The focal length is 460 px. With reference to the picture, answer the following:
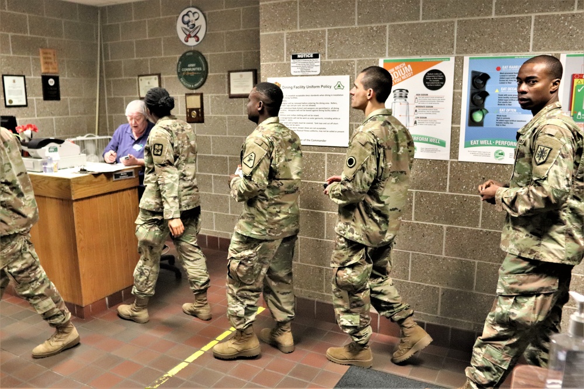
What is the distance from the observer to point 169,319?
136 inches

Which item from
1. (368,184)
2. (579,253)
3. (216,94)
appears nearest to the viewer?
(579,253)

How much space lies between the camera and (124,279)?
3.74 metres

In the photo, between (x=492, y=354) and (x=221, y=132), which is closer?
(x=492, y=354)

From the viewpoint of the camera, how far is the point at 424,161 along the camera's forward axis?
9.52 feet

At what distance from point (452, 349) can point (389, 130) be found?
59.6 inches

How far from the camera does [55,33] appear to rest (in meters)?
5.14

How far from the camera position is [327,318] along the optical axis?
11.1 feet

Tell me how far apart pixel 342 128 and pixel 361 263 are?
986 millimetres

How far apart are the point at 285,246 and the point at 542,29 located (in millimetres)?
1895

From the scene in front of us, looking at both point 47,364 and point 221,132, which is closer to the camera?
point 47,364

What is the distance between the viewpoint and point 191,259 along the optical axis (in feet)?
11.2

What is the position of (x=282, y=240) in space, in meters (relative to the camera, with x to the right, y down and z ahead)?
(-0.06, 0.29, 2.88)

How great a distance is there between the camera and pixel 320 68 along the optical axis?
3143 millimetres

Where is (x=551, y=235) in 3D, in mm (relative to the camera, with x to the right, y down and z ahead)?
(1117, 179, 1994)

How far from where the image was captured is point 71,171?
345cm

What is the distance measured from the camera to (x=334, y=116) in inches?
124

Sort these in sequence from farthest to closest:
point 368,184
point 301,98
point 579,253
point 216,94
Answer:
1. point 216,94
2. point 301,98
3. point 368,184
4. point 579,253

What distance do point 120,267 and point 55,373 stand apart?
1.09m

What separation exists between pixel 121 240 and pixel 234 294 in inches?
52.5

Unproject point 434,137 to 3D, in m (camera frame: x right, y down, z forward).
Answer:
(0.88, -0.35, 2.85)

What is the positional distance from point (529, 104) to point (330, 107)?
1350 millimetres

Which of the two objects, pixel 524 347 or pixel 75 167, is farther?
pixel 75 167
